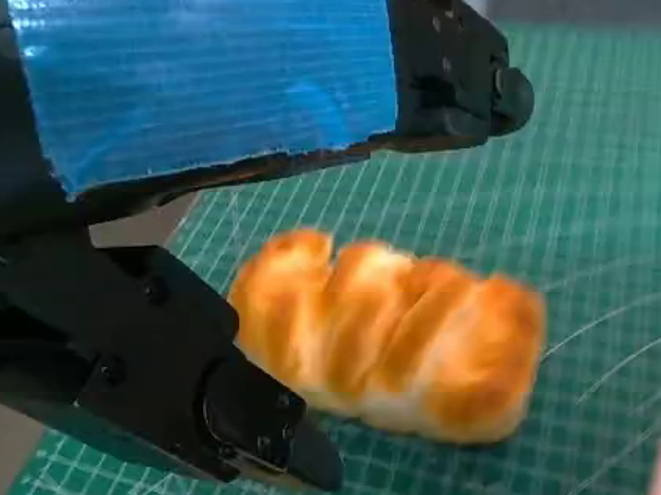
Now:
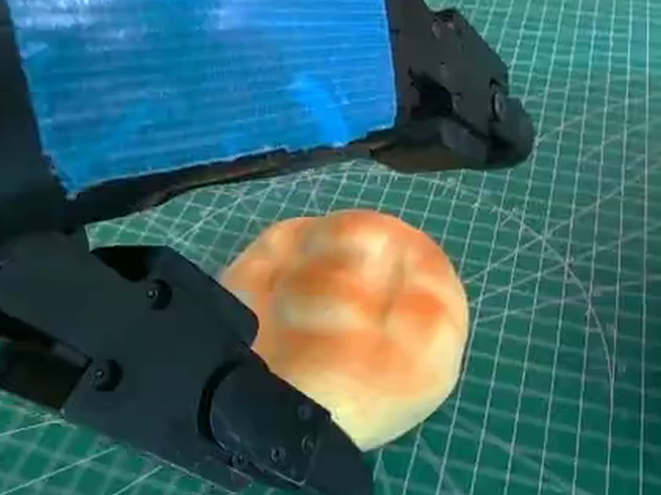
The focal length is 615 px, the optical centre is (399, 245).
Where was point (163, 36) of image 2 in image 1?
on the gripper
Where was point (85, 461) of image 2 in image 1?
out of view
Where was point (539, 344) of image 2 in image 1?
out of view
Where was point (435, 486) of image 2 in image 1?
out of view
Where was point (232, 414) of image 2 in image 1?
on the gripper
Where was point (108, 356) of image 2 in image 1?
on the gripper
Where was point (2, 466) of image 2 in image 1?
out of view
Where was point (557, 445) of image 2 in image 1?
out of view
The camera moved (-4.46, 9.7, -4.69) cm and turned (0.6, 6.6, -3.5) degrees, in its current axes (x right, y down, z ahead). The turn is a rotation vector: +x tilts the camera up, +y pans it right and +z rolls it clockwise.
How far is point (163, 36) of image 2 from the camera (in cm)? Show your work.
Match in image 1: it moves with the camera, so can't triangulate
Depth ≈ 6.0 cm
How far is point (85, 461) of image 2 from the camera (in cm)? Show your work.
Match in image 1: out of view, so can't triangulate
Depth ≈ 18.6 cm
